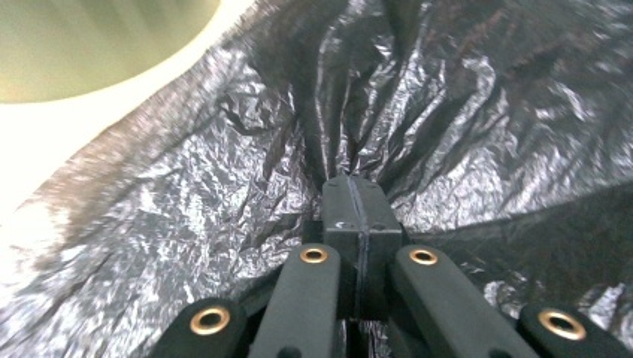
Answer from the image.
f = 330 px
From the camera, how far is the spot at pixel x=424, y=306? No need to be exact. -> The camera is 6 cm from the spot at pixel x=424, y=306.
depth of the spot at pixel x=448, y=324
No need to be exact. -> That's 6 cm.
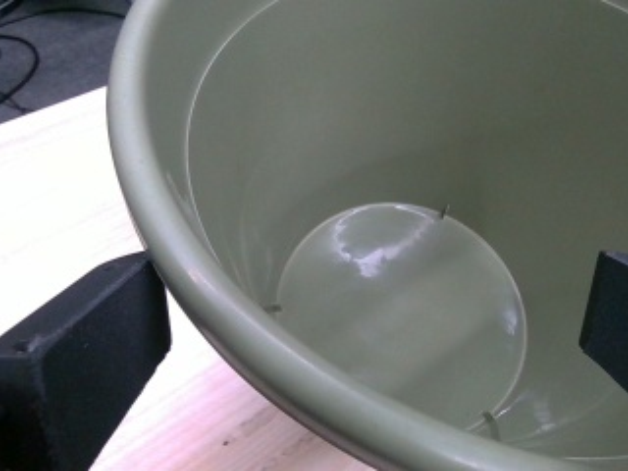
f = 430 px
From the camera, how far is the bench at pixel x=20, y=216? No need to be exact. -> The camera is 32 cm from the bench at pixel x=20, y=216.
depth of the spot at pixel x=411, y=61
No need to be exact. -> That's 18 cm.
